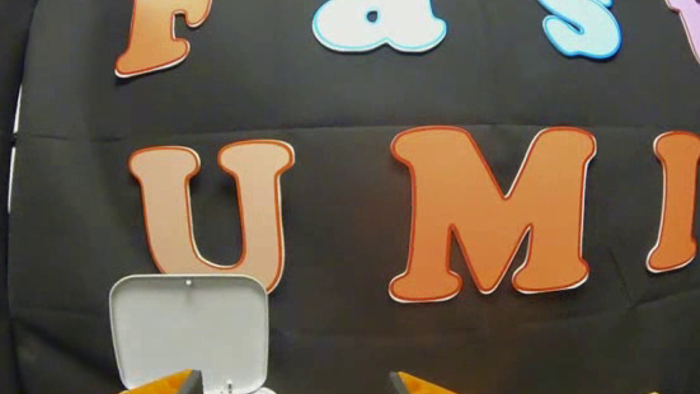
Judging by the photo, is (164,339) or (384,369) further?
(384,369)

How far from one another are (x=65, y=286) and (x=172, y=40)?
2.252 feet

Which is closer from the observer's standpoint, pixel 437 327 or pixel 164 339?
pixel 164 339

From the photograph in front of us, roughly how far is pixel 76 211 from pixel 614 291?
3.756 ft

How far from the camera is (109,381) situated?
0.745 meters

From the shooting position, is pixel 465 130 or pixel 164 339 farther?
pixel 465 130

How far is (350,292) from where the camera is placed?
0.720 metres

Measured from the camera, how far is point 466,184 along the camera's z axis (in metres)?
0.683

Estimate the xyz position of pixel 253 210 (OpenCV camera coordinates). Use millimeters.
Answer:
(-174, 28, 720)

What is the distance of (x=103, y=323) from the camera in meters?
0.747

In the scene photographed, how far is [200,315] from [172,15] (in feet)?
2.422

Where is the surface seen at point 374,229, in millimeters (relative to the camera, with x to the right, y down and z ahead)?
(43, 65, 711)

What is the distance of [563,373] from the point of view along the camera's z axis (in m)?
0.698

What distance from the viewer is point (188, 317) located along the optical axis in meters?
0.499

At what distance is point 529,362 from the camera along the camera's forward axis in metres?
0.705

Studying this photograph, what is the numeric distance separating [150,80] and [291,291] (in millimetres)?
585

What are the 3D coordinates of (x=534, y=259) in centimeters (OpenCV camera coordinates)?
(33.7, 13.0, 68.0)

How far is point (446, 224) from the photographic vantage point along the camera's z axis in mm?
690

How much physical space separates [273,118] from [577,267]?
65.4cm

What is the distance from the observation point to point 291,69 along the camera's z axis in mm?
738
